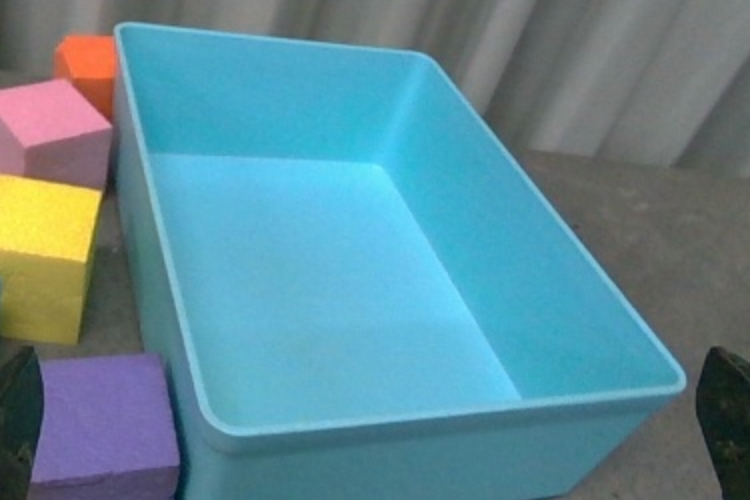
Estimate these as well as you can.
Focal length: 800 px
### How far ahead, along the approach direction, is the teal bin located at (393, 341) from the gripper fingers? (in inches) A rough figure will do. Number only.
12

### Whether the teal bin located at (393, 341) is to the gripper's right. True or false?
True

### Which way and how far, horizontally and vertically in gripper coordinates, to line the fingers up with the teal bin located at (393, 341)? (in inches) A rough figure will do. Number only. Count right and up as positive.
[2, -10]

